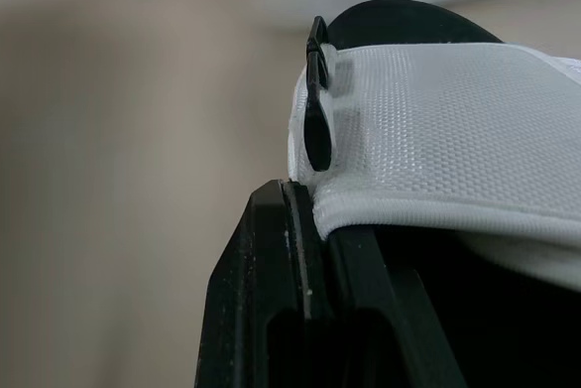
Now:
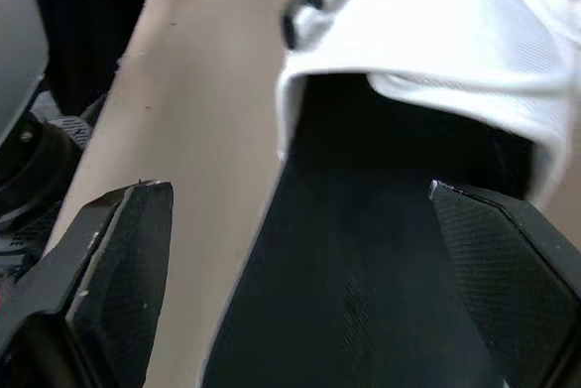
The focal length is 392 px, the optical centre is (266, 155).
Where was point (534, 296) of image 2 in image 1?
on the gripper
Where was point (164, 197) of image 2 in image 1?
on the gripper
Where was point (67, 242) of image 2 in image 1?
on the gripper
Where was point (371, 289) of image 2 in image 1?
out of view
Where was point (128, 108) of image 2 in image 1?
out of view
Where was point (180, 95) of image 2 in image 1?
out of view
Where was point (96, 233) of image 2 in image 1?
on the gripper
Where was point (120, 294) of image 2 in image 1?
on the gripper
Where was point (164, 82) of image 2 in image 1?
out of view
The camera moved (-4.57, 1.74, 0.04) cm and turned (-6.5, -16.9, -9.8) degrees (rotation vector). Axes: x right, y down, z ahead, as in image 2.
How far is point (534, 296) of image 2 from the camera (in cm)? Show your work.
Same point in image 1: it moves with the camera, so can't triangulate
Estimated depth ≈ 6.6 cm
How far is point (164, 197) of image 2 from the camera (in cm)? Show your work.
Same point in image 1: it moves with the camera, so can't triangulate
Estimated depth ≈ 9.4 cm
